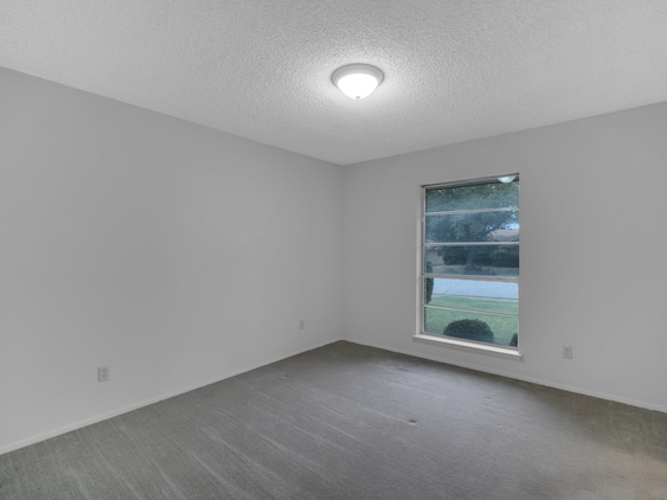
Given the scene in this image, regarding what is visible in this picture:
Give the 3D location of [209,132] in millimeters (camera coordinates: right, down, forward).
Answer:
(-1245, -1186, 3434)

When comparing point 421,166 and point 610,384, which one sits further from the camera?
point 421,166

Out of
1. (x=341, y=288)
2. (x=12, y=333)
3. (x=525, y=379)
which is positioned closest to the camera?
(x=12, y=333)

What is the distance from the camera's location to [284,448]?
230 centimetres

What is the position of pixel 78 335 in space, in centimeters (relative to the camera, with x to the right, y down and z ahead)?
(-192, 65, 262)

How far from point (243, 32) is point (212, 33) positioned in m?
0.18

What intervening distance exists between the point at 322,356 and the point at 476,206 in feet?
8.55

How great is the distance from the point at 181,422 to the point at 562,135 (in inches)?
165

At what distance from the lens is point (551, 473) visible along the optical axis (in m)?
1.98

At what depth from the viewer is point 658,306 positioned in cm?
268

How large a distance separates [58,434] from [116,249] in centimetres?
139

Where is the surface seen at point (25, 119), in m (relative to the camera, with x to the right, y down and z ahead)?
(-2.13, -0.91, 2.41)

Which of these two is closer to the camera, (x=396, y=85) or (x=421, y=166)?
(x=396, y=85)

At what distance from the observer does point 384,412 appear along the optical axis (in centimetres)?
276

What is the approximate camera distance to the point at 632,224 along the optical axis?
110 inches

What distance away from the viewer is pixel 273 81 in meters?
2.44

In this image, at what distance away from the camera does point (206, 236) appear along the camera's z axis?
343 centimetres

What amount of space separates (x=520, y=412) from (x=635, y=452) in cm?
72

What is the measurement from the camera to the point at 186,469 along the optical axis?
210 cm

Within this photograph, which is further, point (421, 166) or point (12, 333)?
point (421, 166)

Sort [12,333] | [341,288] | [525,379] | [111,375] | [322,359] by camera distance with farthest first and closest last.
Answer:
[341,288] > [322,359] > [525,379] > [111,375] > [12,333]

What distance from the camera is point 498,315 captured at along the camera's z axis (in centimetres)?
369

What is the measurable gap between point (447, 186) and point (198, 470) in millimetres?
3703
